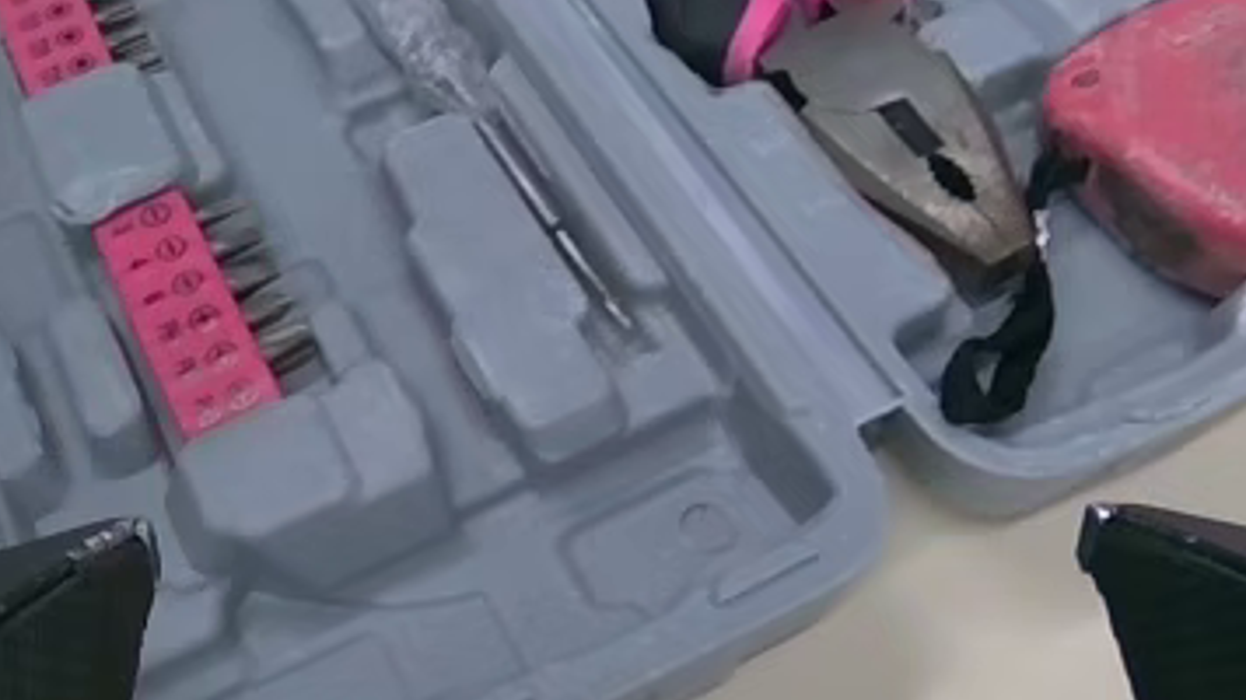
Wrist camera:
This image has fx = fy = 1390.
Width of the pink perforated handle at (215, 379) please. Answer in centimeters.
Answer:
1.6
